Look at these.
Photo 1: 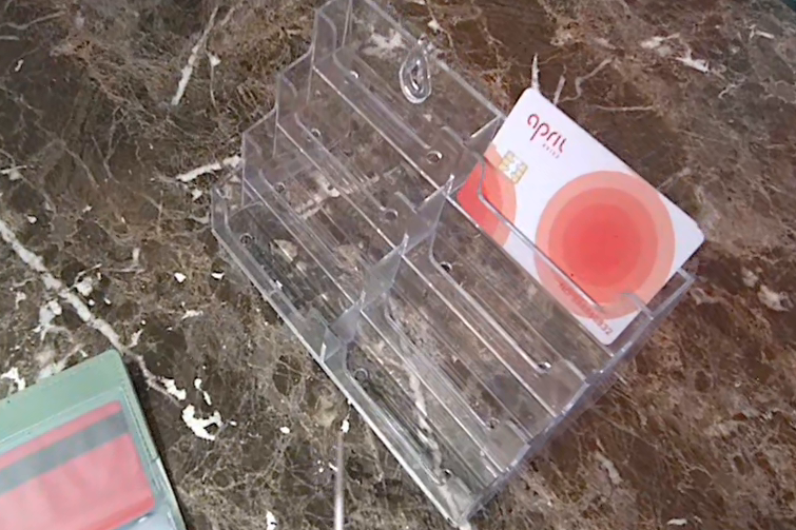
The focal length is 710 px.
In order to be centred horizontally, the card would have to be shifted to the left.
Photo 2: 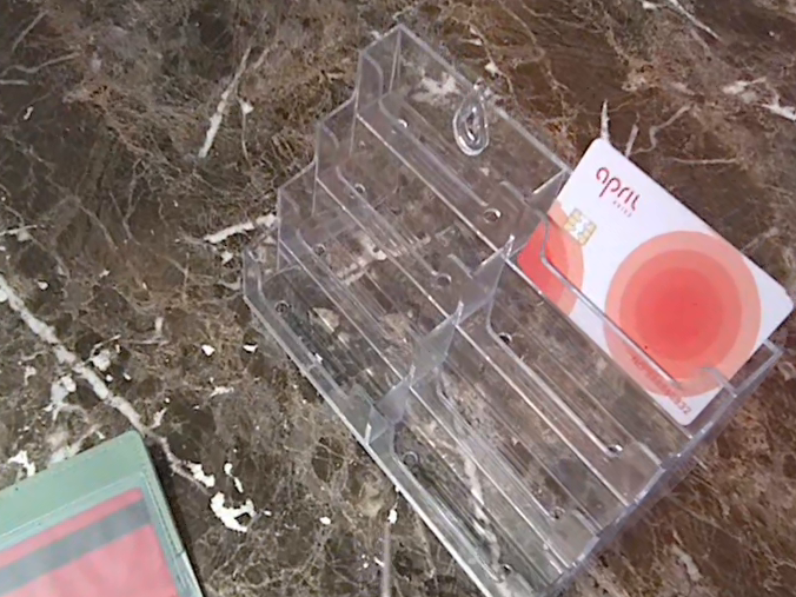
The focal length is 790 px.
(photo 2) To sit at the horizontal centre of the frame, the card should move left.
